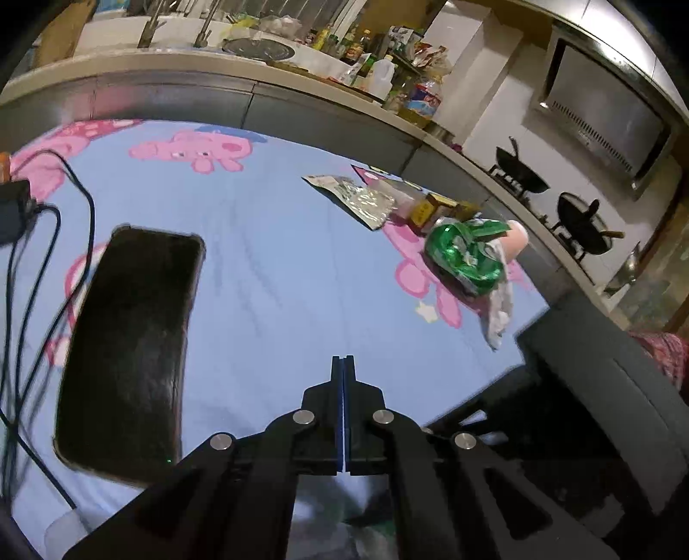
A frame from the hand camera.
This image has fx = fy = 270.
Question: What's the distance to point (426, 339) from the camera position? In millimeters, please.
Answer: Depth: 216 millimeters.

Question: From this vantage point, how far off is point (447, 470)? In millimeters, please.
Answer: It's 62 millimeters away.

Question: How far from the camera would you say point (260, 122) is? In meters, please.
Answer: About 0.534 meters from the camera.

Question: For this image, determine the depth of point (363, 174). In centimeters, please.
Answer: Somewhere near 43.3 centimeters.

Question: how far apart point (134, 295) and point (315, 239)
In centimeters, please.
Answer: About 16.1 centimeters apart.

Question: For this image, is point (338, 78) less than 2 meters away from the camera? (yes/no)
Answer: Yes.

